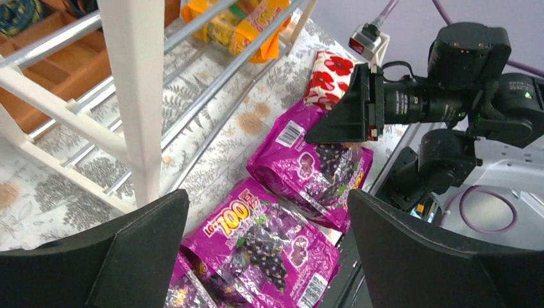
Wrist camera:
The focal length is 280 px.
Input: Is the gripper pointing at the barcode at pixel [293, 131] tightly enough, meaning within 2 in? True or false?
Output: false
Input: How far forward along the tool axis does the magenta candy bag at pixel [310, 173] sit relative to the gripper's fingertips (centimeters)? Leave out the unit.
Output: 13.6
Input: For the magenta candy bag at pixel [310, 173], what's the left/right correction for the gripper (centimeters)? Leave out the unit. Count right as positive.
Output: 5.1
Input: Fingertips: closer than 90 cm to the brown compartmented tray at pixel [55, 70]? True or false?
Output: true
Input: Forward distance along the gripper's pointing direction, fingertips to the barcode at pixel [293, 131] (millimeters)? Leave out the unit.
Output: 188
